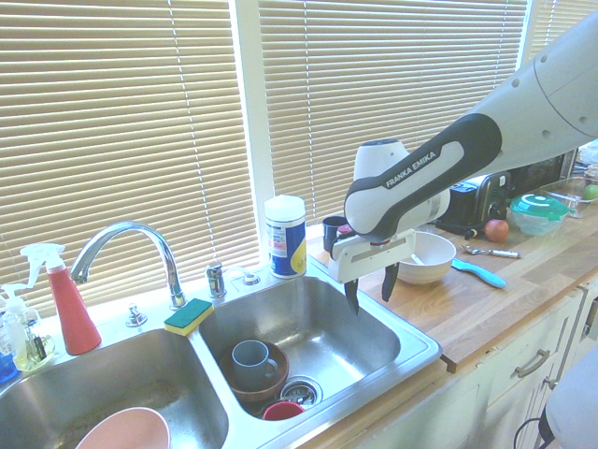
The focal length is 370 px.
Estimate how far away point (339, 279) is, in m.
0.687
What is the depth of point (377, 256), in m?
0.719
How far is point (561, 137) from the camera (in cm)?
38.0
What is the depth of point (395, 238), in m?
0.722
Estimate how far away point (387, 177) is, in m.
0.500
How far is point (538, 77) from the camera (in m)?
0.374
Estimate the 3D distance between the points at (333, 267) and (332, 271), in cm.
1.1
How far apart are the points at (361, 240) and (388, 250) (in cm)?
7.4
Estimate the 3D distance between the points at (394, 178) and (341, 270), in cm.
24.7
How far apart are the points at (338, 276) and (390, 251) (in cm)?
12.6
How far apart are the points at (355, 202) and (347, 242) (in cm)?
15.6
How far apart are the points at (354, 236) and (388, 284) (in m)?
0.167
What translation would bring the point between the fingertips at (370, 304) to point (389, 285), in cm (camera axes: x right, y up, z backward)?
3.8, 4.1, 0.6
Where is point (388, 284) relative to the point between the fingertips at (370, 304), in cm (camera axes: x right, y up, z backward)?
3.7, 4.3, 0.4
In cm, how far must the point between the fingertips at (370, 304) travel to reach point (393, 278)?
7.5
